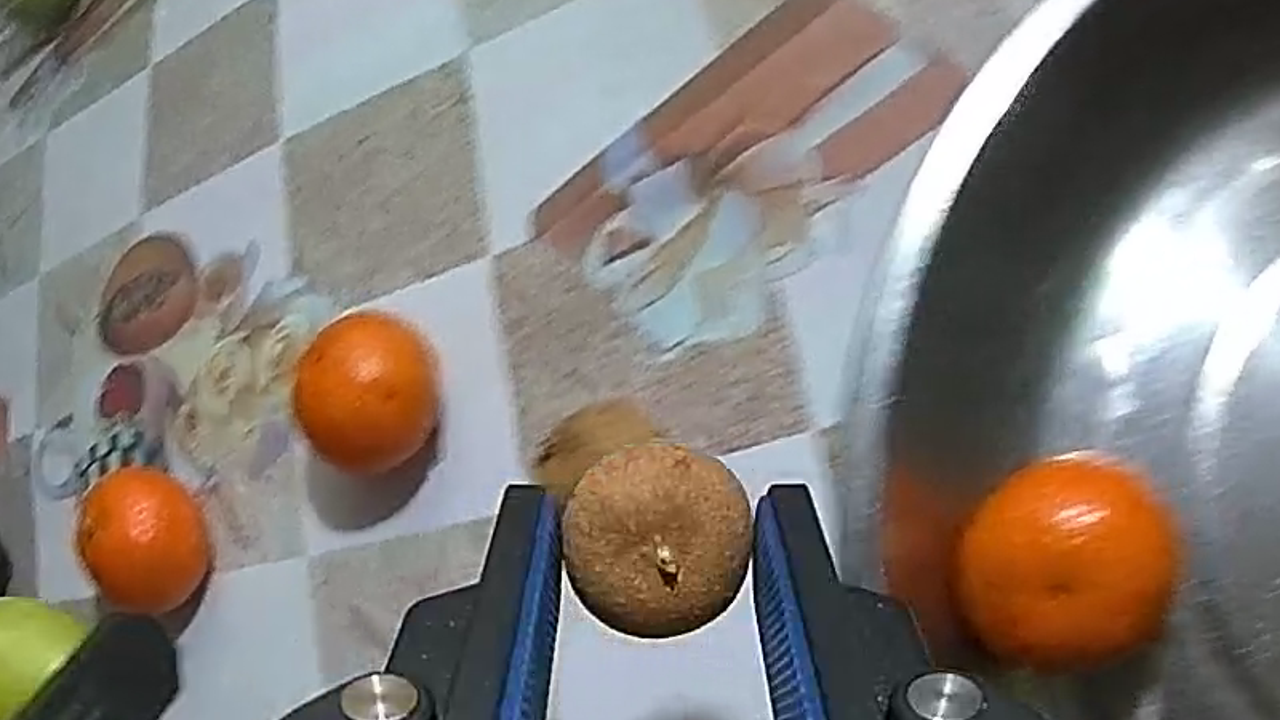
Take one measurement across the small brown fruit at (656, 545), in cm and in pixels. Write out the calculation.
Actual span ~ 2.4 cm
Edge pixels: (656, 444), (656, 636)
Apparent span = 636 - 444 = 192 px
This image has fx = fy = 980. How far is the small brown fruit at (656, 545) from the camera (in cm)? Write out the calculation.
Depth = focal length * actual span / apparent span = 980 * 2.4 / 192 = 12.2 cm
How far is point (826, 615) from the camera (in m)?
0.094
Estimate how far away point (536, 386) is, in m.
0.220
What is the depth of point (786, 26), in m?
0.221
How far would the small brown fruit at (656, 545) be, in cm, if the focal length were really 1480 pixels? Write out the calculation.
Depth = focal length * actual span / apparent span = 1480 * 2.4 / 192 = 18.5 cm
